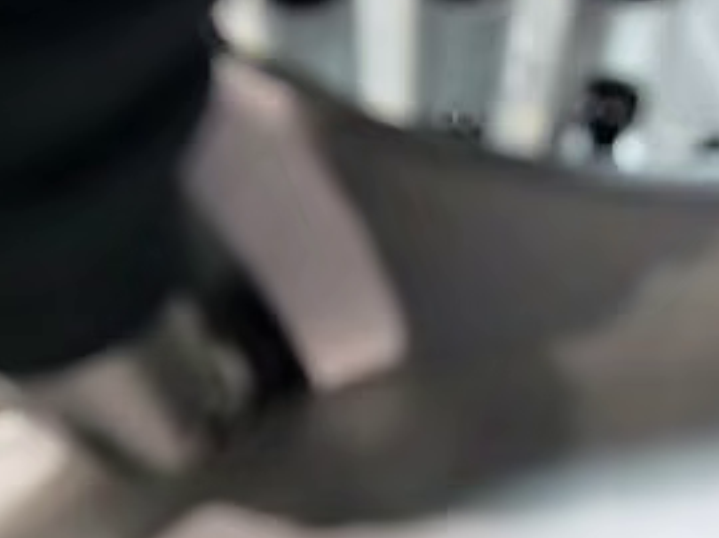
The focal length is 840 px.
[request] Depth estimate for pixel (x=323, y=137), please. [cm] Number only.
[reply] 10.5
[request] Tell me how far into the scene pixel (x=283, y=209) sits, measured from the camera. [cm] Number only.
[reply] 10.9
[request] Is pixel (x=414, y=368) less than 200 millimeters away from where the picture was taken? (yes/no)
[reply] Yes
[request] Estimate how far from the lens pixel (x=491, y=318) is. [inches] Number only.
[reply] 4.4
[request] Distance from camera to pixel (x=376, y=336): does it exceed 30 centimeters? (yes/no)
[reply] No
